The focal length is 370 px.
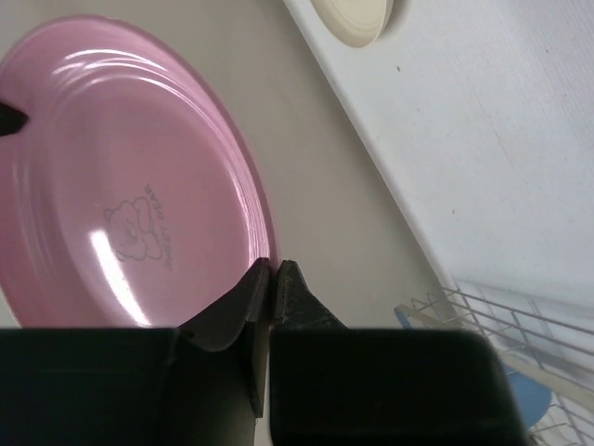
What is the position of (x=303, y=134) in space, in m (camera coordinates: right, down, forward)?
(0.024, -0.170, 0.671)

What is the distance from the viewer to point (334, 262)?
678 millimetres

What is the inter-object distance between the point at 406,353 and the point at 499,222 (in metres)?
0.456

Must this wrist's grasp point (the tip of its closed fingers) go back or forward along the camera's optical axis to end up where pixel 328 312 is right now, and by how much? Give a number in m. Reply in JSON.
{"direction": "back", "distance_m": 0.061}

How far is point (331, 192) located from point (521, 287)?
0.340 m

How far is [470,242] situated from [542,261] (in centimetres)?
11.7

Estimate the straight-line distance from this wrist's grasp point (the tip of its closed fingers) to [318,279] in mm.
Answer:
533

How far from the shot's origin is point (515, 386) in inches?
17.27

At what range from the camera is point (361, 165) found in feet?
2.249

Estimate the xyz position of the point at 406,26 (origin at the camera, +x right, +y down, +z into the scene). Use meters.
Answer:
(0.125, -0.215, 0.388)

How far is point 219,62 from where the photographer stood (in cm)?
65.3

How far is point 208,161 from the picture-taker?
158 millimetres

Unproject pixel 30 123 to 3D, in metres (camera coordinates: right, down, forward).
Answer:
(-0.139, -0.055, 0.193)

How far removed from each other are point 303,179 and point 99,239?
49.4cm

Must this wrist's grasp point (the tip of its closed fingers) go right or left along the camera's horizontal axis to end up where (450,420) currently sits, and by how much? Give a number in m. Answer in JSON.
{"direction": "right", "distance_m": 0.018}

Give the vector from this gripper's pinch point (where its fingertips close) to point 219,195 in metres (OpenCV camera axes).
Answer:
(-0.026, -0.030, 0.011)

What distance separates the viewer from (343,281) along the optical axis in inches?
26.76

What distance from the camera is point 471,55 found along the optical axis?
1.079 feet

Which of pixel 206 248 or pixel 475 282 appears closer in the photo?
pixel 206 248

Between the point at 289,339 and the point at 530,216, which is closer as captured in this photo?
the point at 289,339

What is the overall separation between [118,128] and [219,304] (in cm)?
12.8

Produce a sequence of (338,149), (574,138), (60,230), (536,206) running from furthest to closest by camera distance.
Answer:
1. (338,149)
2. (536,206)
3. (574,138)
4. (60,230)

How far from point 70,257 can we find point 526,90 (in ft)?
1.179

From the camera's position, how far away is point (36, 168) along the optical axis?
20.4 cm

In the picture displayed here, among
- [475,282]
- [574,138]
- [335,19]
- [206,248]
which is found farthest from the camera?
[475,282]

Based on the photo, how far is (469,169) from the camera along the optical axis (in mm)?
421

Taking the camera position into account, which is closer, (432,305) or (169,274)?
(169,274)
